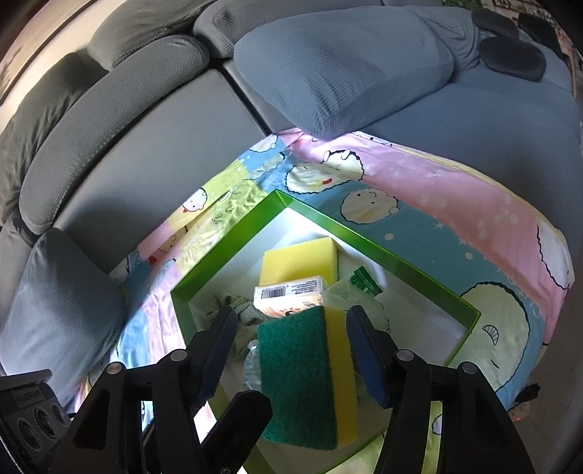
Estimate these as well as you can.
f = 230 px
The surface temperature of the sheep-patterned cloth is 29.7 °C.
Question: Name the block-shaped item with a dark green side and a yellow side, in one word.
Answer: Sponge

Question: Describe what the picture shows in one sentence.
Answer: A black robotic gripper is held over a green-rimmed box of sponges and packaging, which rests on a colourful sheep-patterned cloth on a grey sofa.

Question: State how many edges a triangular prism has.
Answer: A triangular prism has nine edges.

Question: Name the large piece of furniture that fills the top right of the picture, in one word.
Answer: Sofa

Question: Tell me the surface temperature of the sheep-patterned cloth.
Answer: The surface temperature of the sheep-patterned cloth is 29.7 °C.

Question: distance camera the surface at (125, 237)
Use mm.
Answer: 522

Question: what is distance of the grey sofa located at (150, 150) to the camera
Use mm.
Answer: 490

